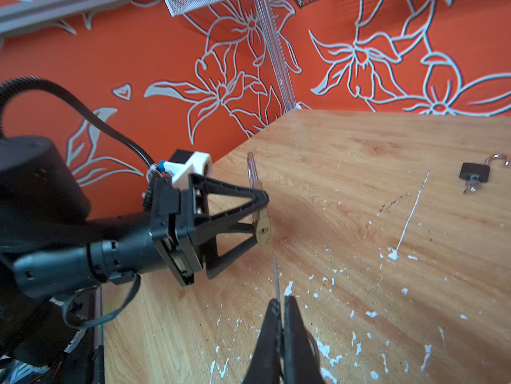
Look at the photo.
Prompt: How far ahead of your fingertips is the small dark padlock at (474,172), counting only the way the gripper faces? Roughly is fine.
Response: Approx. 22 cm.

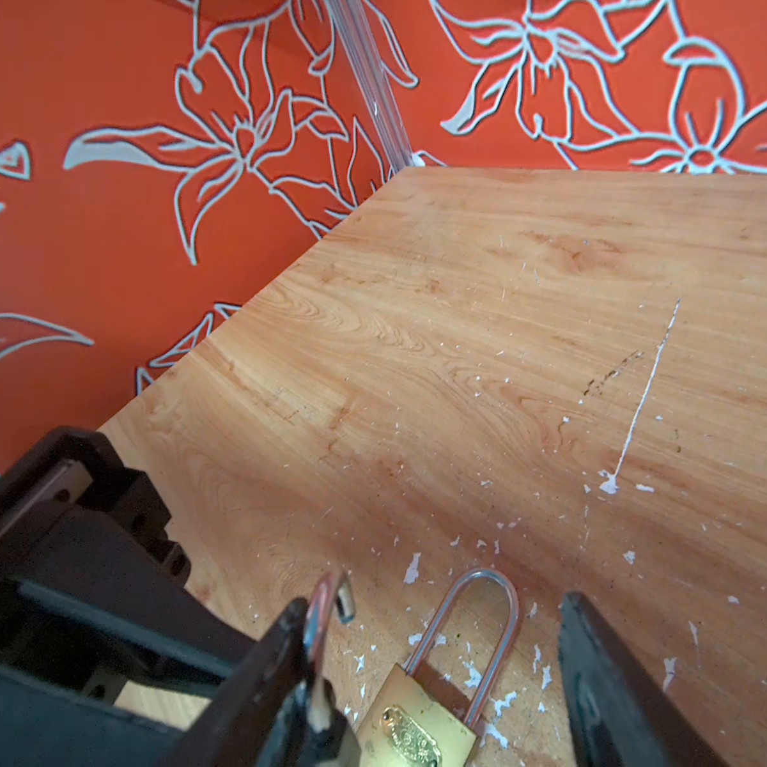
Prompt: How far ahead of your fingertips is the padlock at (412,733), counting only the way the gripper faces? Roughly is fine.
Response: Approx. 6 cm.

